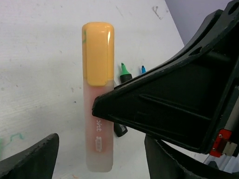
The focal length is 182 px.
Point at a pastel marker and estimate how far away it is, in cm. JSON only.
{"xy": [98, 133], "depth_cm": 13.7}
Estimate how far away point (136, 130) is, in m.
0.348
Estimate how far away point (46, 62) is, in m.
0.272
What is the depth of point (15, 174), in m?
0.078
